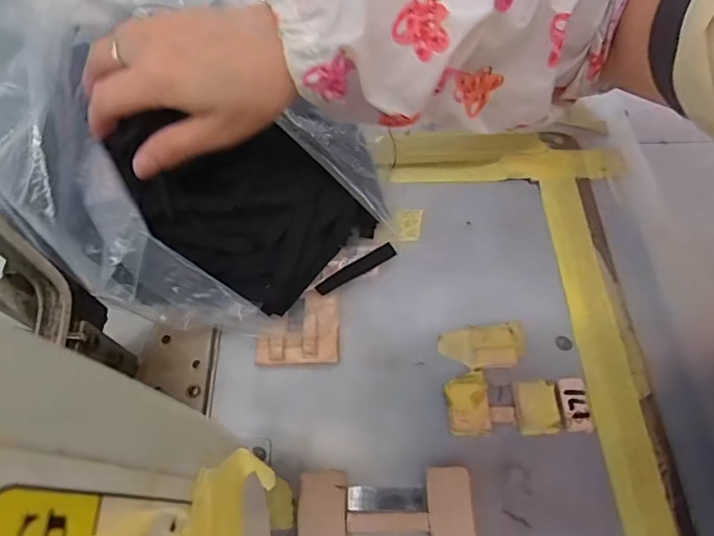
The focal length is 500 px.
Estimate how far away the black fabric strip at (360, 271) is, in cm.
29.8
